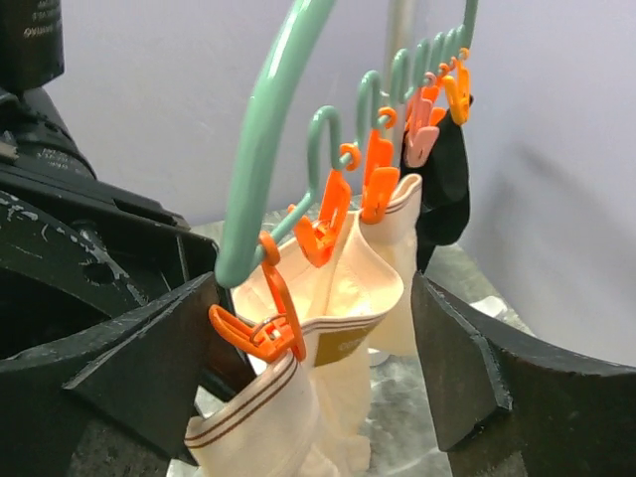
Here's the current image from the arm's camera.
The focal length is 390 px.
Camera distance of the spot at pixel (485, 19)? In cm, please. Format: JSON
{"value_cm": 50.1}
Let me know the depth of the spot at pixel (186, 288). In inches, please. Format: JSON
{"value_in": 5.0}
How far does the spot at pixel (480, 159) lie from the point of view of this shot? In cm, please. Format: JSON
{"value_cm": 55.9}
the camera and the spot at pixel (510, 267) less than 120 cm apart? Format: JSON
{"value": true}
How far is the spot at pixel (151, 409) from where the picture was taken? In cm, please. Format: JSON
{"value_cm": 9.7}
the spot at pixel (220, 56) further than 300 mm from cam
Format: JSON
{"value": true}
